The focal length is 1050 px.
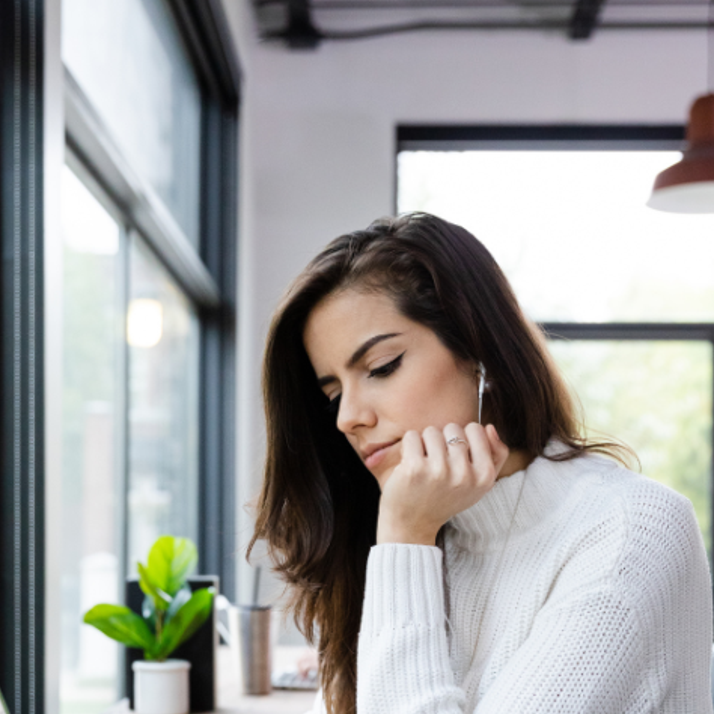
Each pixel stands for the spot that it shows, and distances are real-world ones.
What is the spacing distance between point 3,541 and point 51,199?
0.51m

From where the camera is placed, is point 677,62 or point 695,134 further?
point 677,62

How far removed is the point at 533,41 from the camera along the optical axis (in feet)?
13.7

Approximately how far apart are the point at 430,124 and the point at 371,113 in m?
0.24

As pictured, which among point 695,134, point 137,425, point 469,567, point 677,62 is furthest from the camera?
point 677,62

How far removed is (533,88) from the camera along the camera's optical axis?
4.16 meters

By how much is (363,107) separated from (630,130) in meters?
1.07

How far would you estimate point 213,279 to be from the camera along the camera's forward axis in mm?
3713

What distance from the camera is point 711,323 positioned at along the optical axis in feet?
13.7

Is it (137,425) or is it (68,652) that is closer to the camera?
(68,652)

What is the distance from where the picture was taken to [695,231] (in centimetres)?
426

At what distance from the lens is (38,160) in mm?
1535

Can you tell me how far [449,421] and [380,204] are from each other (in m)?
2.94

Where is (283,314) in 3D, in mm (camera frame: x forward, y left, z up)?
(1372, 95, 56)

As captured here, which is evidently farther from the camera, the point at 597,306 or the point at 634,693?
the point at 597,306

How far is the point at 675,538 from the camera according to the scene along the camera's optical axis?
3.58 ft

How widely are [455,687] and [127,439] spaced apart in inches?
64.3

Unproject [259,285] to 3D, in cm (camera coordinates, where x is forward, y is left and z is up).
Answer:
(416, 38, 28)

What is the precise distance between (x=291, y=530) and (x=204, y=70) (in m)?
2.43

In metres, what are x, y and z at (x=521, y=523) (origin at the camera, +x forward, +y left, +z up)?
(1.23, -0.19, -0.19)

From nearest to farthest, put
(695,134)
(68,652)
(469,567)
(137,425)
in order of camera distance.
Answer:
1. (469,567)
2. (68,652)
3. (137,425)
4. (695,134)

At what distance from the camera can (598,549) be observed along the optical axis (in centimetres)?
110

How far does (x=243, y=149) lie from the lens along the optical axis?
3.91 metres
